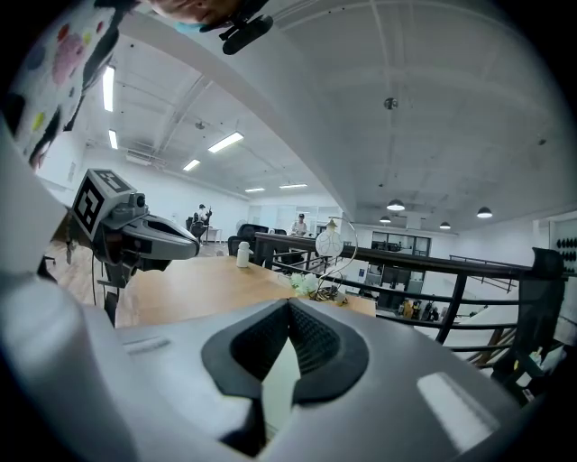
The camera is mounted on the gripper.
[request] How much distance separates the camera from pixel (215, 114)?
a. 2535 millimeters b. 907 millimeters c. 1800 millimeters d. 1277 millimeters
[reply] a. 2535 millimeters
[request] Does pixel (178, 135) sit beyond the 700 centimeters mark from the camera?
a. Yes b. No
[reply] b. No
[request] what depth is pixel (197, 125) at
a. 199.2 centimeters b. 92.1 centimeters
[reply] a. 199.2 centimeters
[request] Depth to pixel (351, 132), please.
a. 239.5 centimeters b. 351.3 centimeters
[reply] a. 239.5 centimeters
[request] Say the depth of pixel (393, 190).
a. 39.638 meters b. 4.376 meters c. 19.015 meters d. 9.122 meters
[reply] b. 4.376 meters
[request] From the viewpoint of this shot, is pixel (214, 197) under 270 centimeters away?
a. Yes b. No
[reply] b. No
